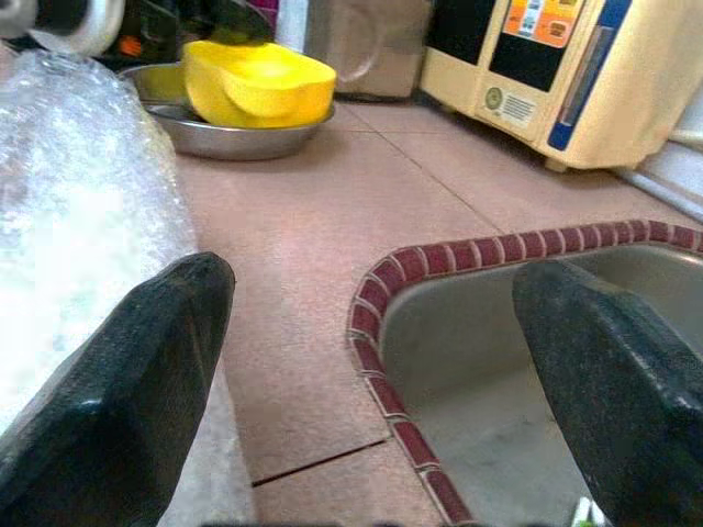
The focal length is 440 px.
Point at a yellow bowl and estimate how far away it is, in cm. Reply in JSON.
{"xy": [243, 87], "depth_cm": 26.0}
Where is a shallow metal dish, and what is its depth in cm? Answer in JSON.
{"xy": [201, 142], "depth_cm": 28.0}
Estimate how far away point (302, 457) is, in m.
0.136
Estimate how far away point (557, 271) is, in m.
0.086
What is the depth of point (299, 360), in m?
0.168
